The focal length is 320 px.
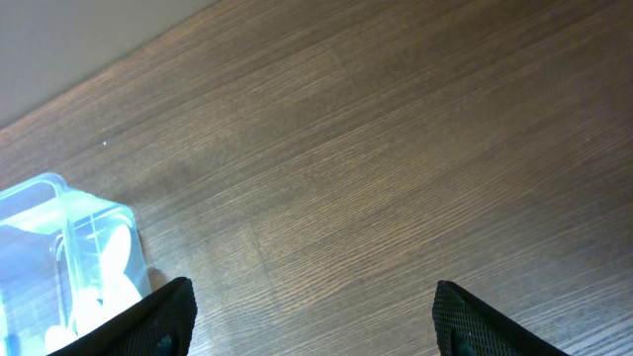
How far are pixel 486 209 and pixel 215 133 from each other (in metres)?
0.293

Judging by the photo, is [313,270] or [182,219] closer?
[313,270]

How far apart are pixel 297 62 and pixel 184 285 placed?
32.7 centimetres

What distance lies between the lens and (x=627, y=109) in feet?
0.975

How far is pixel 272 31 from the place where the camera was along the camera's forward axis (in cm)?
39.0

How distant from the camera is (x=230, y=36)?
1.309 ft

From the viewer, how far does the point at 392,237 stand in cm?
30.5

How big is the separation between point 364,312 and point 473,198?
0.148 meters

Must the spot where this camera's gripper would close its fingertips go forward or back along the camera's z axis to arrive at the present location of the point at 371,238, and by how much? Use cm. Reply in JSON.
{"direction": "forward", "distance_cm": 21.4}

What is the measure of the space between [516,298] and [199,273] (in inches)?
11.77

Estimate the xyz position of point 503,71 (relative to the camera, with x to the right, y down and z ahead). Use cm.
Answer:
(19.5, -10.8, 32.7)

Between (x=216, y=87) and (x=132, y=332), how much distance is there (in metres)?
0.358

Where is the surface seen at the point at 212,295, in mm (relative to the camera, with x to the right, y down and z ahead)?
(-102, 119, 322)

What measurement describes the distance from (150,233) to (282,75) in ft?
0.757

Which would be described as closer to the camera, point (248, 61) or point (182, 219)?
point (182, 219)

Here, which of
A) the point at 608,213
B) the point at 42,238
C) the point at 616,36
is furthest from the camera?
the point at 42,238

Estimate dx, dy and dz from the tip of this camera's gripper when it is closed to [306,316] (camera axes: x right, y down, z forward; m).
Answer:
(-0.007, 0.097, 0.207)

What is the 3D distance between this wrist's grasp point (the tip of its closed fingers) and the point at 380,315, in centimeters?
22.4

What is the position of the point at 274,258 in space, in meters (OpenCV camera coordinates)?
(-0.039, 0.082, 0.320)

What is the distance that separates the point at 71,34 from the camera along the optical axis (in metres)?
0.374

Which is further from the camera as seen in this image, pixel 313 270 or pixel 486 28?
pixel 486 28

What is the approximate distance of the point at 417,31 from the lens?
0.355 m

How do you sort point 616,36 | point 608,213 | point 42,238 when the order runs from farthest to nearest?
1. point 42,238
2. point 616,36
3. point 608,213

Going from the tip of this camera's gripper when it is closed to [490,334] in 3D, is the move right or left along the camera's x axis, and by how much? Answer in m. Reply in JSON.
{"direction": "right", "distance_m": 0.037}

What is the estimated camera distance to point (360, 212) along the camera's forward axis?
0.317 meters

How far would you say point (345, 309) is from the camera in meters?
0.297

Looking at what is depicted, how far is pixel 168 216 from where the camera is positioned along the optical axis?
1.157 feet
